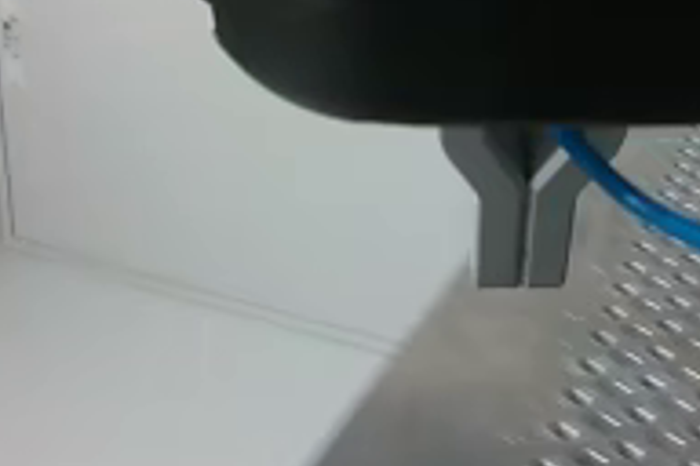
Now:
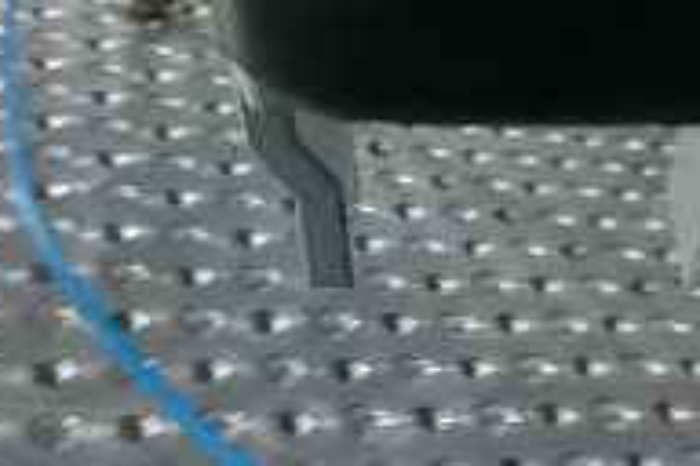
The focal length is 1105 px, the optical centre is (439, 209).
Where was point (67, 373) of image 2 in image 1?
out of view
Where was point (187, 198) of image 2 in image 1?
out of view
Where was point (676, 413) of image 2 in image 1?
out of view
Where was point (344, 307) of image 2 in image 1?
out of view
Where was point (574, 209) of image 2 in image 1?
out of view
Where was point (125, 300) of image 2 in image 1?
out of view
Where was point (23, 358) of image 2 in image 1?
out of view
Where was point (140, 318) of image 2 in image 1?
out of view
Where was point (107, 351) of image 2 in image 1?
out of view
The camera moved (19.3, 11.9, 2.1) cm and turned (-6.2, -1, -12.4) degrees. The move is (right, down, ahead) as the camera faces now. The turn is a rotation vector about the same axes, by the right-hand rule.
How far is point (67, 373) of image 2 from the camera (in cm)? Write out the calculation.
In image 1: out of view, so can't triangulate
Estimated depth ≈ 20.2 cm
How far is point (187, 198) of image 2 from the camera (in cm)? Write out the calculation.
In image 1: out of view, so can't triangulate
Estimated depth ≈ 25.8 cm
